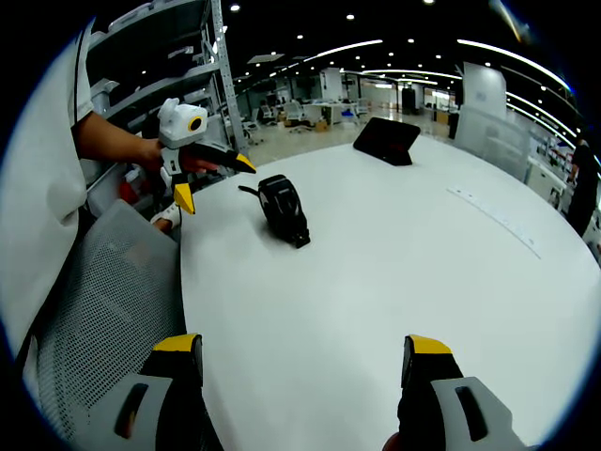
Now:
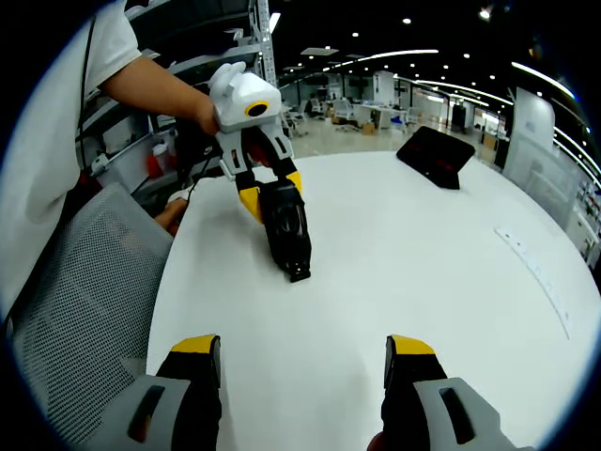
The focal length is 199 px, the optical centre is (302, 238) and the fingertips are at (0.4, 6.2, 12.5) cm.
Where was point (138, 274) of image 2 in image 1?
[156, 277]
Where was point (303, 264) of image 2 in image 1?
[303, 233]
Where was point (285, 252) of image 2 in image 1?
[288, 226]
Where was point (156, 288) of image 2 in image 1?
[173, 288]
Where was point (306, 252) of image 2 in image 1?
[304, 224]
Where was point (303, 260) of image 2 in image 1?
[303, 230]
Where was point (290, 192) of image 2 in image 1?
[284, 182]
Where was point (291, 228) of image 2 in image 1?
[292, 206]
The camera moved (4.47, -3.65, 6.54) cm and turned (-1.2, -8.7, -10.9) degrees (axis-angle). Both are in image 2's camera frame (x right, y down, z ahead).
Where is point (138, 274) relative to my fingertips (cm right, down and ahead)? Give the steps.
In image 1: (156, 277)
Lens distortion: too large to triangulate
Depth by eye ≈ 21.1 cm
Right of the camera ≈ -23.7 cm
Down from the camera ≈ 5.2 cm
From the fingertips = (right, down, depth) - fingertips = (-23.7, 5.2, 21.1) - (0.4, 6.2, 12.5) = (-24.1, -1.0, 8.6) cm
Would the fingertips close on that exact spot? no
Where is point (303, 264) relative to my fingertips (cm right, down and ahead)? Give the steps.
In image 1: (303, 233)
Lens distortion: small
Without the rotation = (303, 233) rotated by (1.2, 8.7, 10.9) degrees = (335, 232)
Shift in x = 335 - 303 = 32 px
Pixels from centre = 335 - 302 = 33 px
Depth = (focal length × move right - pixels from centre × move ahead) / shift = (199 × 4.47 - 33 × 6.54) / 32 = (889.53 - 215.82) / 32 = 673.71 / 32 = 21.1 cm
Right of the camera = (x - centre x) × depth / focal length = (303 - 302) × 21.1 / 199 = 0.1 cm
Down from the camera = (y - centre y) × depth / focal length = (264 - 238) × 21.1 / 199 = 2.8 cm
From the fingertips = (right, down, depth) - fingertips = (0.1, 2.8, 21.1) - (0.4, 6.2, 12.5) = (-0.3, -3.4, 8.6) cm
Would the fingertips close on that exact spot? no
